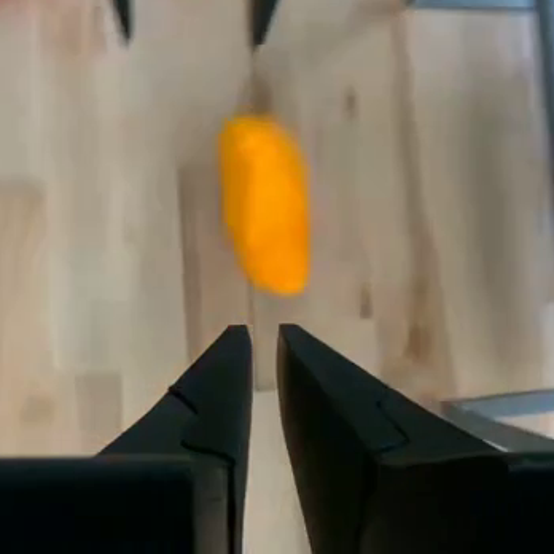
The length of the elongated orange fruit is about 0.109 m.
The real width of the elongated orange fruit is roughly 0.052 m.
